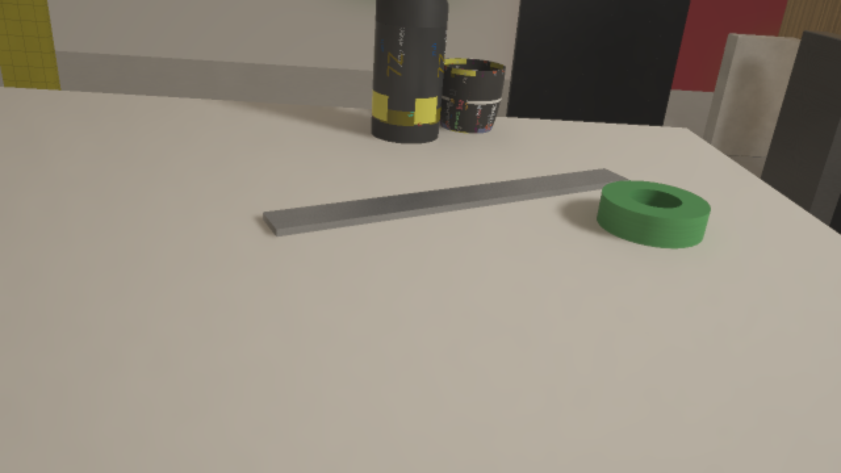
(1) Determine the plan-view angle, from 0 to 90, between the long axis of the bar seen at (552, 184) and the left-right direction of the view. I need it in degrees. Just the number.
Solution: 28
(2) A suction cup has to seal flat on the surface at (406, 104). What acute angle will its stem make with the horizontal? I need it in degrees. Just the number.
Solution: 0
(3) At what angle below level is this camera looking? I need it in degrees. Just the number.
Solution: 24
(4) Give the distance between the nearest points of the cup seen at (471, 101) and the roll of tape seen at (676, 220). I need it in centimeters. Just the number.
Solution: 18
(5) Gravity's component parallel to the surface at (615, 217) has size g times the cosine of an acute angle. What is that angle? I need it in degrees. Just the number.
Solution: 0
